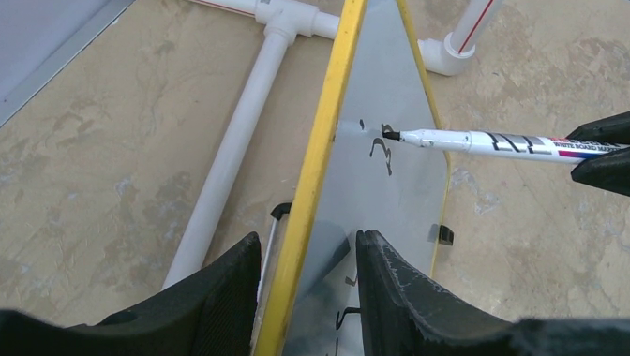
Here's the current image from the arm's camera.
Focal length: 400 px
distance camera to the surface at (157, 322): 0.067 m.
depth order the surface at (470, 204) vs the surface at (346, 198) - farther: The surface at (470, 204).
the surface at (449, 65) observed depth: 0.423 m.
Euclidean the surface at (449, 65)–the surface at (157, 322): 0.421 m.
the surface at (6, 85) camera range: 0.441 m.
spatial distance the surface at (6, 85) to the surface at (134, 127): 0.150 m.
